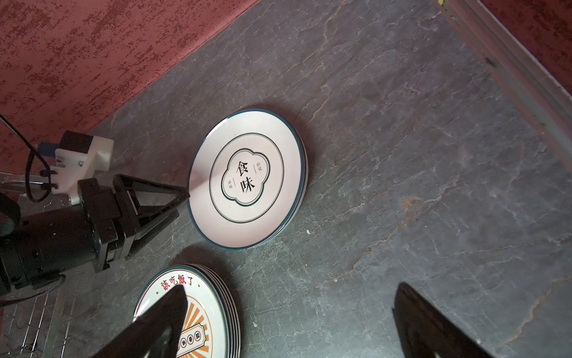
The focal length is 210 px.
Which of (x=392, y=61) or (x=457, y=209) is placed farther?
(x=392, y=61)

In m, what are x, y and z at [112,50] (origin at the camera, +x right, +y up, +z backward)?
(-0.373, 0.258, -0.457)

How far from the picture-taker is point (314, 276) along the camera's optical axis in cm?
27.8

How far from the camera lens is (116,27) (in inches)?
16.67

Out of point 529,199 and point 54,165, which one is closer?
point 529,199

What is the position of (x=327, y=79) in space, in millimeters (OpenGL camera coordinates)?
(64, 146, -333)

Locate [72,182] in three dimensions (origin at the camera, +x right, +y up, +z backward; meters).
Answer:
(-0.248, -0.004, -0.249)

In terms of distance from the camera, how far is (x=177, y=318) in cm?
9.2

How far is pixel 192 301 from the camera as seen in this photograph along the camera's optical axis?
0.306 meters

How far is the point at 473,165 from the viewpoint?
0.238 metres

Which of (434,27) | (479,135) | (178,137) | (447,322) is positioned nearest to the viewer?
(447,322)

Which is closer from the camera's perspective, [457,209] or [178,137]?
[457,209]

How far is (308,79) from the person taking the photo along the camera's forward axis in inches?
13.67

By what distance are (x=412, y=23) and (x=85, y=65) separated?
0.640m

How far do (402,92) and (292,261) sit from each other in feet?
0.852

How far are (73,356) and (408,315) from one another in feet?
2.067

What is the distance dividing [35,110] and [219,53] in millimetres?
482

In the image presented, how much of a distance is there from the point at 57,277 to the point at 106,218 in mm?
77

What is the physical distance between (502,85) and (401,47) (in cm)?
12.5

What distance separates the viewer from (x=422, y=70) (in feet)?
0.920

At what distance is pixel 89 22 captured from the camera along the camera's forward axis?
1.325 feet

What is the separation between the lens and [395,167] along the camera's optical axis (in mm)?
268

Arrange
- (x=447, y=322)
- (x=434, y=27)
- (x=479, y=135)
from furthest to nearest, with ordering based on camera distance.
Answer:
(x=434, y=27) → (x=479, y=135) → (x=447, y=322)
